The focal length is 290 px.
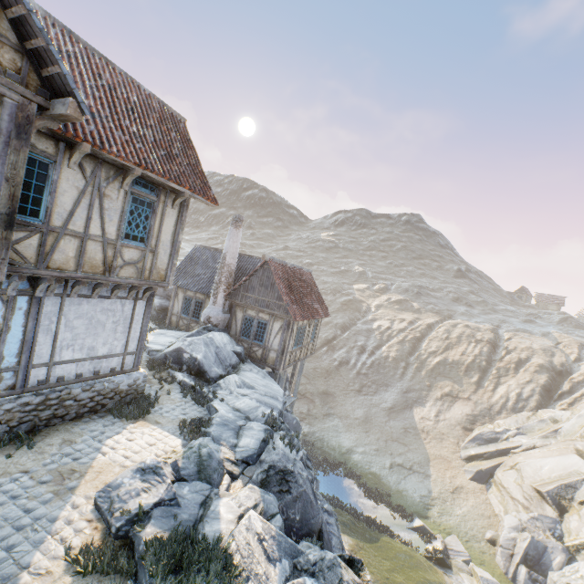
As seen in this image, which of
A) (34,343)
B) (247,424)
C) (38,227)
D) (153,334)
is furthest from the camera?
(153,334)

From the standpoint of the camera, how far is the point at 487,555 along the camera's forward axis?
1834 centimetres

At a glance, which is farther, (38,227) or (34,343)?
(34,343)

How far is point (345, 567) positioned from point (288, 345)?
11471 mm

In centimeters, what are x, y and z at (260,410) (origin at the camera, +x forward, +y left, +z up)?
(1027, 111, -416)

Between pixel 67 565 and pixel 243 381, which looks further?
pixel 243 381

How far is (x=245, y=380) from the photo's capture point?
40.8 feet

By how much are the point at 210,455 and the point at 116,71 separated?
10897 millimetres

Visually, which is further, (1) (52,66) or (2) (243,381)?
(2) (243,381)

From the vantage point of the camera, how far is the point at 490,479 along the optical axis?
24.4 metres

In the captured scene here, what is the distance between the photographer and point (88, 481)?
6.18 meters

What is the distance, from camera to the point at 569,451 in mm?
22594

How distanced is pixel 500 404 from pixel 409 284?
40.1 m

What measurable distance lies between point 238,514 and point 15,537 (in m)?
3.64

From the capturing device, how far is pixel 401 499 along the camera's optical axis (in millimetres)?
22234

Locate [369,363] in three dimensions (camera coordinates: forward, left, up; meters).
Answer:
(40.41, -10.67, -9.91)

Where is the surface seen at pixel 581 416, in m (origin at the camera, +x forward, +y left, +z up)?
(26.27, -26.06, -11.20)

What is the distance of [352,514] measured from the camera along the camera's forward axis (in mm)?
19594

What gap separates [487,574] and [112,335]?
23.0m

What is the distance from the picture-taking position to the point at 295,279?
1888 cm

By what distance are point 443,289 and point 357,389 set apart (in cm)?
4982

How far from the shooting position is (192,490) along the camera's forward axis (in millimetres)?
6145

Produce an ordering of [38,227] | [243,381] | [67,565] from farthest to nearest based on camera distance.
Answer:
[243,381] → [38,227] → [67,565]
